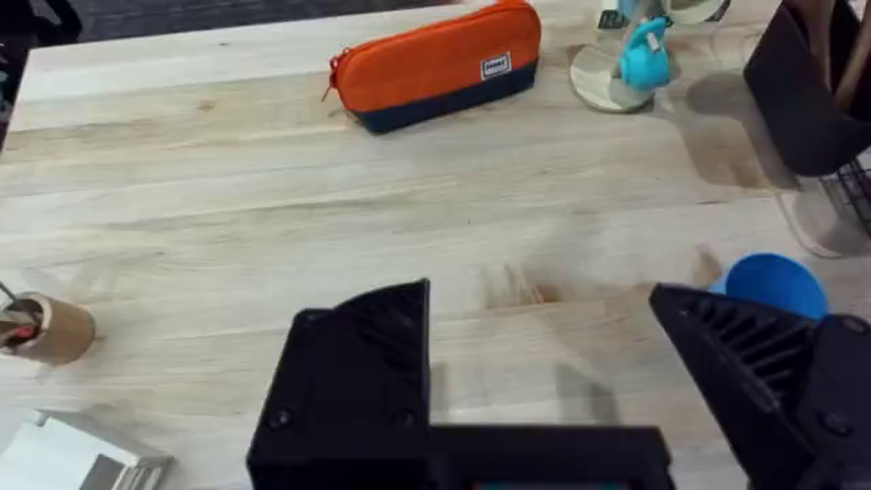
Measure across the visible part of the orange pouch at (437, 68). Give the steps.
Actual span ~ 22.9 cm
Opposite edges: (341, 99), (539, 37)
Span in the image = sqrt((539 - 341)**2 + (99 - 37)**2) = 207 px
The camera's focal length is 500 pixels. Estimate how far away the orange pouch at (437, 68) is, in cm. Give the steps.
Depth = focal length * actual span / span in the image = 500 * 22.9 / 207 = 55.3 cm
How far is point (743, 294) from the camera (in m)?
0.44
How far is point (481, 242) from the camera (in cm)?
52.0
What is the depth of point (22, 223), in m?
0.56
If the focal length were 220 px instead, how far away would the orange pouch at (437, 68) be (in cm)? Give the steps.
Depth = focal length * actual span / span in the image = 220 * 22.9 / 207 = 24.3 cm
